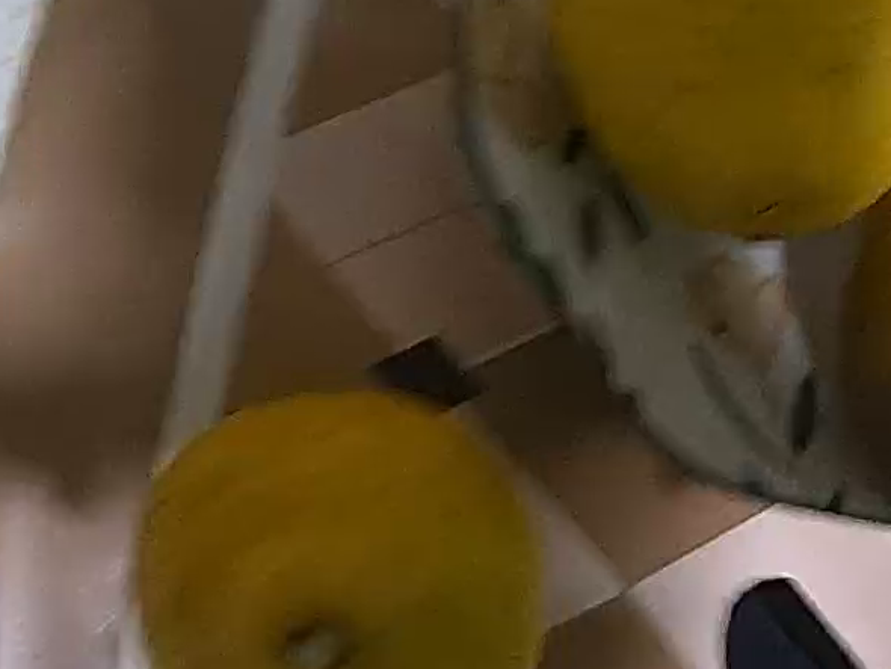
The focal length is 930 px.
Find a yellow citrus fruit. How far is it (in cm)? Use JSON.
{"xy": [340, 556], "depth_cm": 10.2}
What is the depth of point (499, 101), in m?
0.136
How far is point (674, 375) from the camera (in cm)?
13.9
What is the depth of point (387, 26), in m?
0.164
